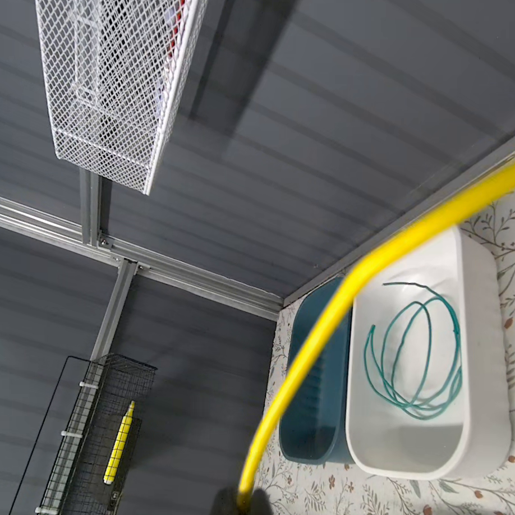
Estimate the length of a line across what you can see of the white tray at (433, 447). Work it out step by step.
Actual size ~ 16.2 cm
Edge pixels: (350, 362), (503, 349)
Size in pixels = sqrt((503 - 350)**2 + (362 - 349)**2) = 154 px
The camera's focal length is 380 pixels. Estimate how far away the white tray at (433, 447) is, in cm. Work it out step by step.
Depth = focal length * actual size / size in pixels = 380 * 16.2 / 154 = 40.0 cm
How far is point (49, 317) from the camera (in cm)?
78.4
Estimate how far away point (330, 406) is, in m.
0.586
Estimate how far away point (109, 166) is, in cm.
41.2
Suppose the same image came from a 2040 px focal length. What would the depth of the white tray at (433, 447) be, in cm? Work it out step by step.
Depth = focal length * actual size / size in pixels = 2040 * 16.2 / 154 = 214.6 cm
